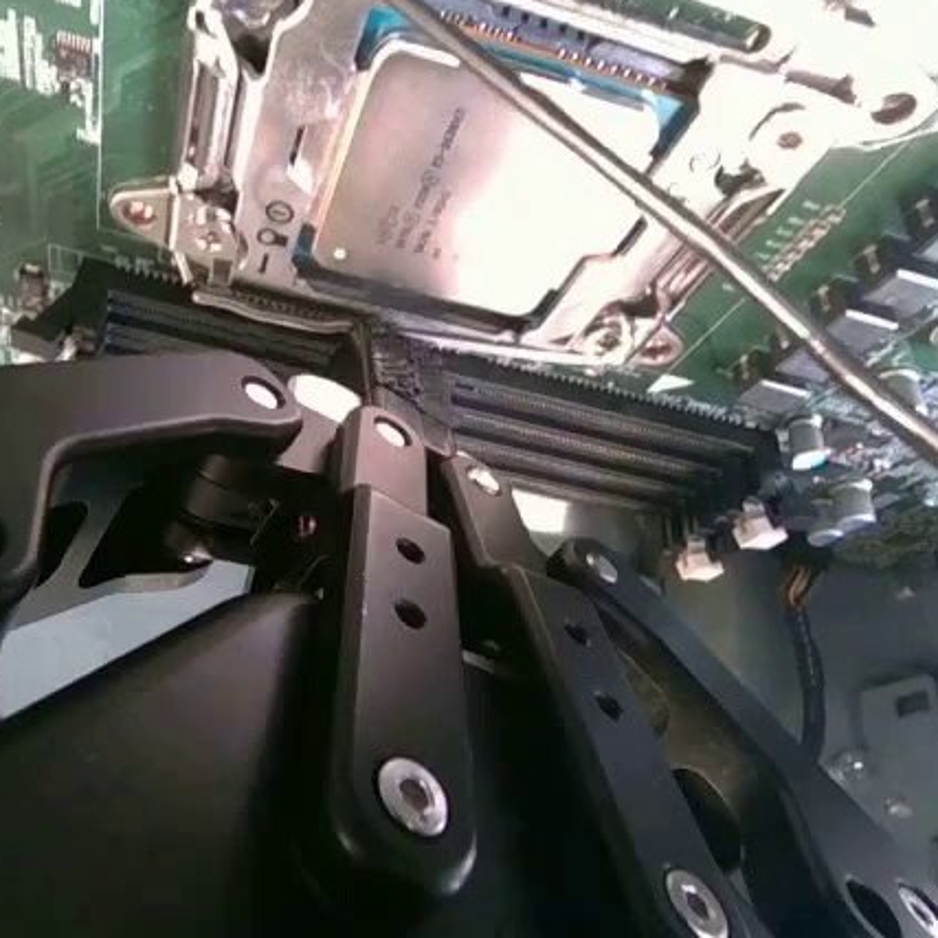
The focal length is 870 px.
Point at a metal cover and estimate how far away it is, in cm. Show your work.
Position in the image: (458, 203)
Endpoints: (343, 147), (619, 242)
Size in pixels = sqrt((619 - 343)^2 + (242 - 147)^2) = 292 px
True size: about 4.3 cm
Depth = focal length * true size / size in pixels = 870 * 4.3 / 292 = 12.8 cm
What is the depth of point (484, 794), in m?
0.07
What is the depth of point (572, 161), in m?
0.12
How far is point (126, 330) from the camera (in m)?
0.16
